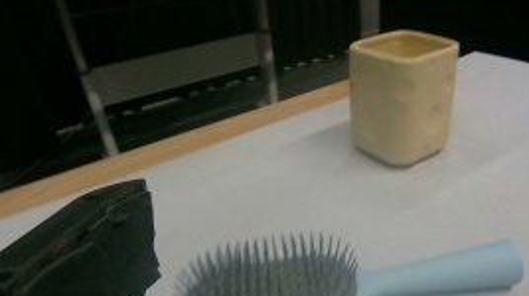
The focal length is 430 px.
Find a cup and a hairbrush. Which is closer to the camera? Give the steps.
Cup: at (399, 95), depth ≈ 38.4 cm
Hairbrush: at (301, 291), depth ≈ 26.4 cm
Depths: 26.4 < 38.4
Closer: hairbrush
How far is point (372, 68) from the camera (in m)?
0.394
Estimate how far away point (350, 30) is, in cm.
276.7
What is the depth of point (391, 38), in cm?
44.1
